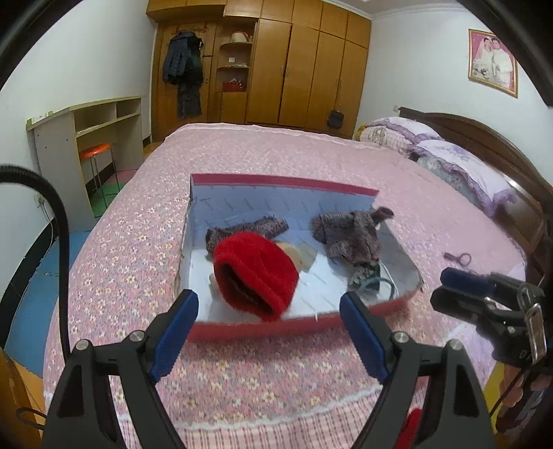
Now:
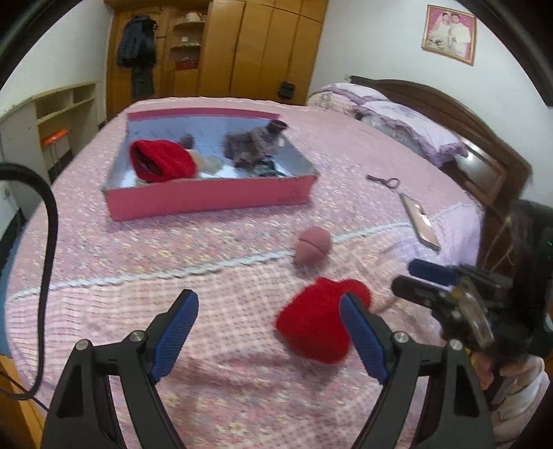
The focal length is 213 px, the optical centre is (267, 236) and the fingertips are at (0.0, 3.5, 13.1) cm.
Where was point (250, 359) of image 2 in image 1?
out of view
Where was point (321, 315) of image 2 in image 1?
out of view
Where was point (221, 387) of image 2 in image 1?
out of view
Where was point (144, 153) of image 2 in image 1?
[241, 277]
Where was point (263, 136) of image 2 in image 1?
[368, 227]
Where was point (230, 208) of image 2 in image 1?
[334, 327]
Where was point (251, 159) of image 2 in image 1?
[352, 257]
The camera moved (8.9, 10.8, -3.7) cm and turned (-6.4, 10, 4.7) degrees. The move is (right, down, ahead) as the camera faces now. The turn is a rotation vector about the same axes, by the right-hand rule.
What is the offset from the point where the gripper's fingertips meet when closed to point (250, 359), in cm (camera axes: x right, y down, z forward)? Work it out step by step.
Match in image 1: out of view, so can't triangulate
Depth ≈ 14.3 cm
Right of the camera ≈ -1.3 cm
Down from the camera ≈ 9.5 cm
Offset = (right, down, depth) - fingertips = (-1.3, 9.5, 14.3) - (0.0, 3.5, 13.1) = (-1.3, 6.0, 1.2) cm
Between the fingers? no
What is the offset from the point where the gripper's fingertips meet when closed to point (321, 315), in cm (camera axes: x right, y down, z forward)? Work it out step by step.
Match in image 1: out of view, so can't triangulate
Depth ≈ 14.2 cm
Right of the camera ≈ 3.9 cm
Down from the camera ≈ 5.7 cm
Offset = (right, down, depth) - fingertips = (3.9, 5.7, 14.2) - (0.0, 3.5, 13.1) = (3.9, 2.2, 1.1) cm
Between the fingers? no
